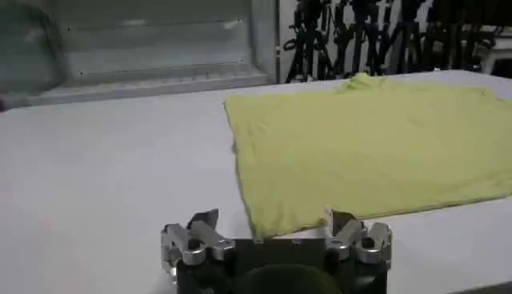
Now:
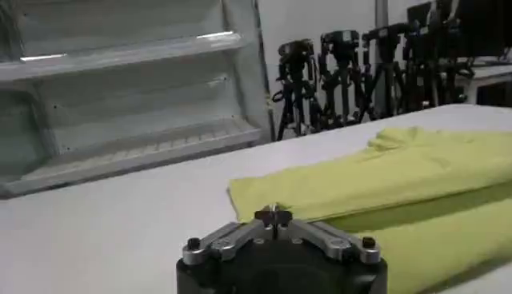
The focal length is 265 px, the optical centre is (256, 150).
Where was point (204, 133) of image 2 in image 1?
[212, 73]
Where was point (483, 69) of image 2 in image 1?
[508, 40]
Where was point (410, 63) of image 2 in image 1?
[430, 25]
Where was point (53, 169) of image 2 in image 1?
[68, 90]
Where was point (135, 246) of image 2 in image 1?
[143, 146]
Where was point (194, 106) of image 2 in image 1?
[205, 45]
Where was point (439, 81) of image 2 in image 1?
[459, 48]
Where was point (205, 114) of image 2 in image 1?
[215, 55]
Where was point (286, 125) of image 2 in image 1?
[294, 76]
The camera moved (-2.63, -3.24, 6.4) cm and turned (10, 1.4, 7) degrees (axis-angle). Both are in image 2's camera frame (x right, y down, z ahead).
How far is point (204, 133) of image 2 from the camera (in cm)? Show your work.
Match in image 1: (212, 73)
Lens distortion: small
Corrected for the turn = (212, 73) rotated by (-10, -1.4, -7) degrees = (201, 127)
Disparity in y = 127 - 133 = -6 px, too small to triangulate
Estimated depth: about 115.8 cm
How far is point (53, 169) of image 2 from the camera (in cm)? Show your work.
Match in image 1: (68, 90)
Lens distortion: small
Corrected for the turn = (68, 90) rotated by (-10, -1.4, -7) degrees = (58, 160)
Disparity in y = 160 - 169 = -9 px, too small to triangulate
Estimated depth: about 97.6 cm
